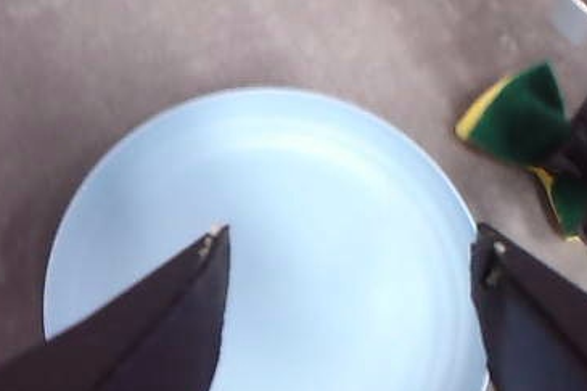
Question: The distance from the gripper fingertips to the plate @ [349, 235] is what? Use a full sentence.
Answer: The distance from the fingertips to the plate @ [349, 235] is 24.0 centimetres.

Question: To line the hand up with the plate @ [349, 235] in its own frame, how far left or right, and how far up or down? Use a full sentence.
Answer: The in-plane displacement from the gripper axis to the plate @ [349, 235] amounts to 0.1 centimetres left and 12.1 centimetres down.

